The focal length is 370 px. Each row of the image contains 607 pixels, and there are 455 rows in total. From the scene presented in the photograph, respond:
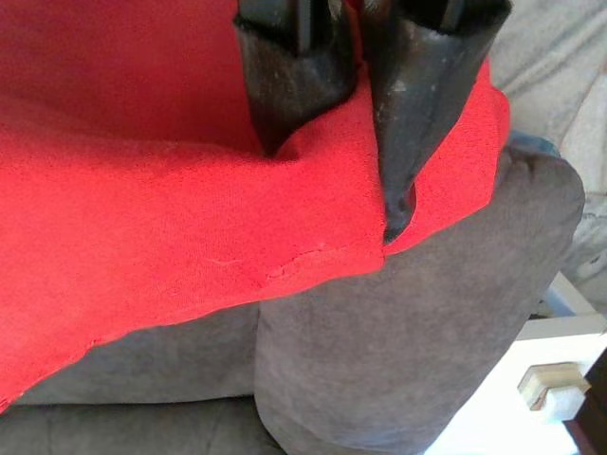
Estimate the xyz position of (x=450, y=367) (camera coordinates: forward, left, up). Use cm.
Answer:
(37.2, -14.4, -13.6)

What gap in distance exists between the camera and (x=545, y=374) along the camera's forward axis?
2.590 ft

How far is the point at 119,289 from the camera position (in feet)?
0.247

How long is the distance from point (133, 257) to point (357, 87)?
0.051 m

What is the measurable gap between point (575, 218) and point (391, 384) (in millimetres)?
234

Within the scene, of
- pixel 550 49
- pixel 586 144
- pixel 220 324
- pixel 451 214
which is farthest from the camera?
pixel 586 144

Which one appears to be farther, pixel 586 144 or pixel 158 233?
pixel 586 144

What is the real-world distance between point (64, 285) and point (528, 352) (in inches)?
35.47

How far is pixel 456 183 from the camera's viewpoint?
89 millimetres

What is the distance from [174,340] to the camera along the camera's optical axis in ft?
1.695

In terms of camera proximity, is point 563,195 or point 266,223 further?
point 563,195

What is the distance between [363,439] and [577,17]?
834 mm

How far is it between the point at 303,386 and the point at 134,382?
291 millimetres

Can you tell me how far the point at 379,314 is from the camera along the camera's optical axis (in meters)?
0.335

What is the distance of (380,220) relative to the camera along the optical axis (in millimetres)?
68

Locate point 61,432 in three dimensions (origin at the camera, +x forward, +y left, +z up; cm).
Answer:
(60.4, 40.0, -32.8)

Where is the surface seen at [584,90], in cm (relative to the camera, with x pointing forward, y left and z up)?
(78.9, -59.5, 30.3)

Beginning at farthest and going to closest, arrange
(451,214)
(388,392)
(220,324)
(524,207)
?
(220,324), (388,392), (524,207), (451,214)

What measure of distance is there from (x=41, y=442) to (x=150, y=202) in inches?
29.59

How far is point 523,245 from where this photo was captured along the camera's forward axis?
0.291m

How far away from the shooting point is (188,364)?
0.560 meters

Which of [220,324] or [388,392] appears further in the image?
[220,324]

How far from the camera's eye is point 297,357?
432 millimetres
